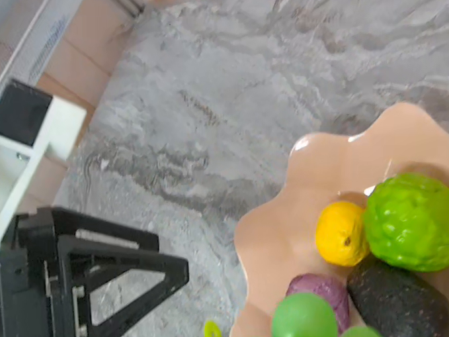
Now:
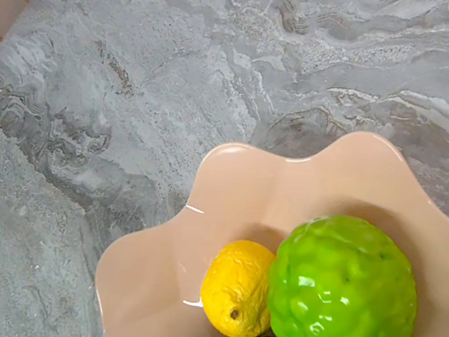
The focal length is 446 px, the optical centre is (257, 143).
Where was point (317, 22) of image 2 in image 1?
[352, 41]
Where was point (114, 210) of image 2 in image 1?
[224, 208]
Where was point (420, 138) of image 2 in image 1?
[445, 106]
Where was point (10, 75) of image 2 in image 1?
[113, 131]
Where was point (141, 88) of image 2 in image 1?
[224, 117]
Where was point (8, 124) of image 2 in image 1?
[121, 166]
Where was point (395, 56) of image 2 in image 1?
[415, 54]
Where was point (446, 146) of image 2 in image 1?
out of view
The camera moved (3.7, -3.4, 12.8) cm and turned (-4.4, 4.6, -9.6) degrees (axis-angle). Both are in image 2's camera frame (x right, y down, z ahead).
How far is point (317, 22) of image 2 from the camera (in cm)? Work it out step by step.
In image 1: (352, 41)
Lens distortion: small, but non-square pixels can throw off triangulation
Depth by eye ≈ 39.5 cm
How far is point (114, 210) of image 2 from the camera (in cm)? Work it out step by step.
In image 1: (224, 208)
Lens distortion: small
Without the rotation = (224, 208) rotated by (4.4, -4.6, 9.6) degrees = (181, 165)
Disparity in x = 181 - 114 = 67 px
Pixels from centre = 181 - 257 = -76 px
Depth = (focal length * move right - pixels from centre * move ahead) / disparity = (446 * 3.7 - (-76) * 12.8) / 67 = (1650.2 - (-972.8)) / 67 = 2623 / 67 = 39.1 cm
